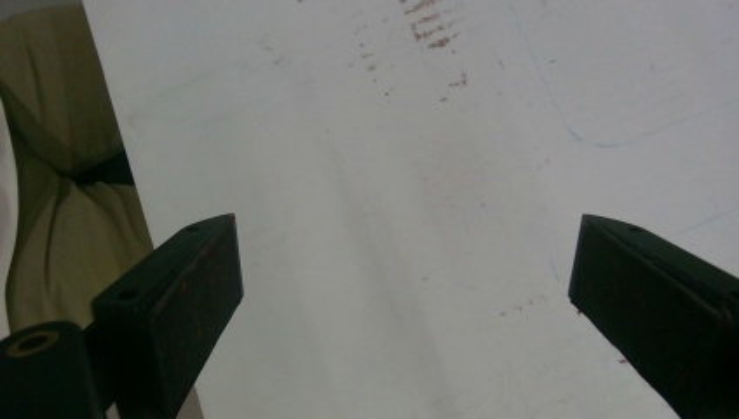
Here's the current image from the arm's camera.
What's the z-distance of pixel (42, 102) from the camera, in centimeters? 38.0 cm.
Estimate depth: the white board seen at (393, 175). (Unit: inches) 10.4 in.
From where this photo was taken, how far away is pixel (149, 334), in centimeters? 6.0 cm.
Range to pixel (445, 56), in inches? 11.0 in.
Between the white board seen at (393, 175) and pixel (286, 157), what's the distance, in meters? 0.075 m.
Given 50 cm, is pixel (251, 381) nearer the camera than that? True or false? True.
